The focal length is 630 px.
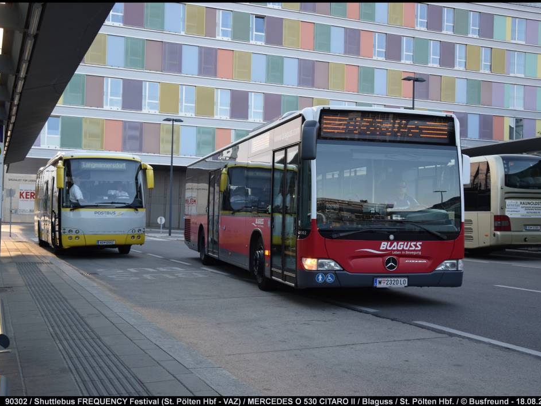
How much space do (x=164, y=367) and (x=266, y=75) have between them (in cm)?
4775

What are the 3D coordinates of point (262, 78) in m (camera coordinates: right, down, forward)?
(-0.64, -10.26, 51.84)

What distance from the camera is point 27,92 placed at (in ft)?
44.0

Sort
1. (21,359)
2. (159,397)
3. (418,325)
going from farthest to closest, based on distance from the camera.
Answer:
(418,325), (21,359), (159,397)

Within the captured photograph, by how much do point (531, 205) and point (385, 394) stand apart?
54.9 feet

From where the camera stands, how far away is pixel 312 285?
9.31m

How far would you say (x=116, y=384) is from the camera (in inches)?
200

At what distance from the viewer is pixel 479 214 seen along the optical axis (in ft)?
68.8

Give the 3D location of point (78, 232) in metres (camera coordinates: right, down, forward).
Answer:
(-5.72, 0.88, 18.75)

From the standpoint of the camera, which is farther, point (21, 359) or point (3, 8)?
point (3, 8)

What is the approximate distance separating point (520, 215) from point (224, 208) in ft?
34.3

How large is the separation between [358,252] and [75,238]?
11799mm

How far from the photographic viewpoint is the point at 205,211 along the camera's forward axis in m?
17.1

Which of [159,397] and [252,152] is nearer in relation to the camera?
[159,397]

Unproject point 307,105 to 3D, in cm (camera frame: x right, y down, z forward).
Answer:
(304, -810, 5261)

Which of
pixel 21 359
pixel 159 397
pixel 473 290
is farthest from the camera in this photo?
pixel 473 290

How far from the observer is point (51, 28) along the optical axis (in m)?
8.56

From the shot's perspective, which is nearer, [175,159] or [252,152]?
[252,152]

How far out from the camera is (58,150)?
4688 centimetres

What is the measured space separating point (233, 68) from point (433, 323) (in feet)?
147

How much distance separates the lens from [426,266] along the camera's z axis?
9619 mm

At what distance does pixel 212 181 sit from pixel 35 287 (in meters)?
5.87

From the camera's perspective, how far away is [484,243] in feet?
68.1
